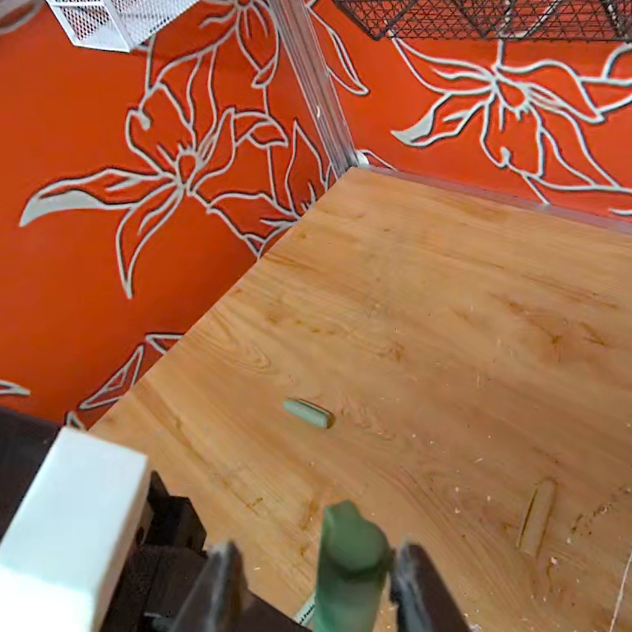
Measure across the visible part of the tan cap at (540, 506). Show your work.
Physical size ≈ 5.8 cm
Edge pixels: (526, 554), (548, 479)
Size in the image = √((548 - 526)² + (554 - 479)²) = 78 px
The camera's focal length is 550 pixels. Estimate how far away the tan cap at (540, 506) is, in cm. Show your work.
Depth = focal length × physical size / size in the image = 550 × 5.8 / 78 = 40.9 cm
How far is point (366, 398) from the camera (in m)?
0.58
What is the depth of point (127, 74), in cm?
67.4
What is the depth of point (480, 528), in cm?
44.9
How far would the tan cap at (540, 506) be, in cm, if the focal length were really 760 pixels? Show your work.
Depth = focal length × physical size / size in the image = 760 × 5.8 / 78 = 56.5 cm
